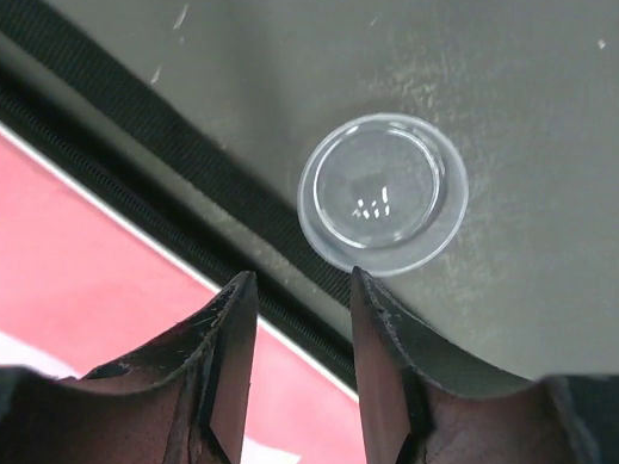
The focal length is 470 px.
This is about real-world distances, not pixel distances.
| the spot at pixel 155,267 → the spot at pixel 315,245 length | 6.6 cm |
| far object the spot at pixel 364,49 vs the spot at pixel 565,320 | The spot at pixel 565,320 |
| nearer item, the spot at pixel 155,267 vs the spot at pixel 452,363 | The spot at pixel 452,363 |
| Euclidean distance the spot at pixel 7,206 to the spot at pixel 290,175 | 10.8 cm |
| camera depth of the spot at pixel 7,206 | 17.7 cm |
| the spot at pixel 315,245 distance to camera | 19.9 cm |
